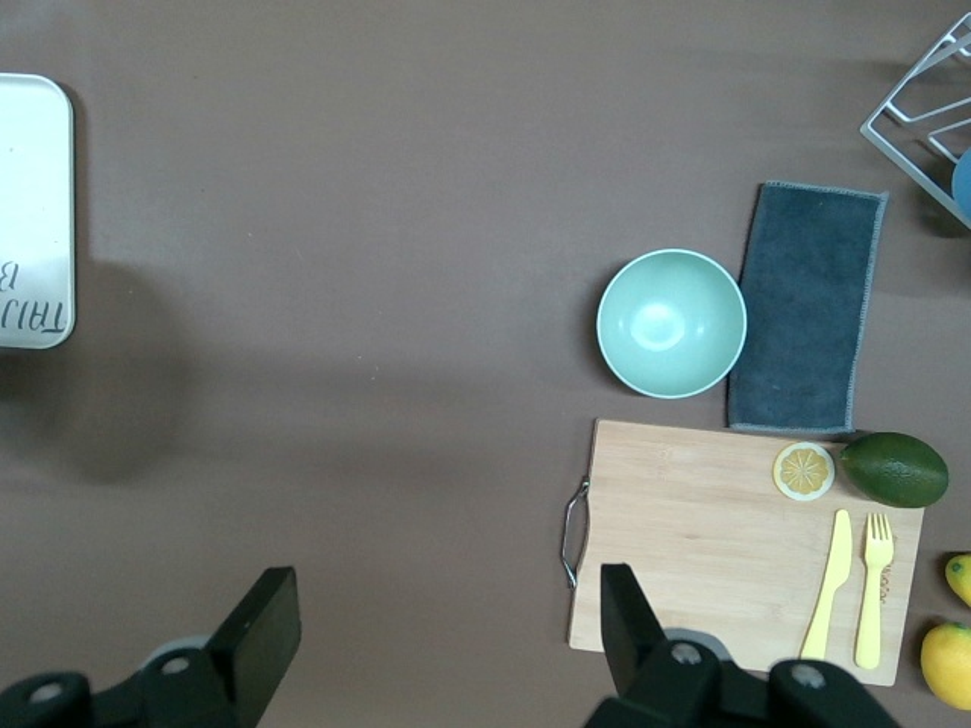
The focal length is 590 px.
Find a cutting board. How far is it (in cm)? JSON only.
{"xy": [725, 554], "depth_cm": 58.0}
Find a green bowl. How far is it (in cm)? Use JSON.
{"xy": [672, 322], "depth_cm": 56.3}
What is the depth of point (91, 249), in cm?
58.6
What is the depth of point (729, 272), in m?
0.568
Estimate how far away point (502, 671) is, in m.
0.606
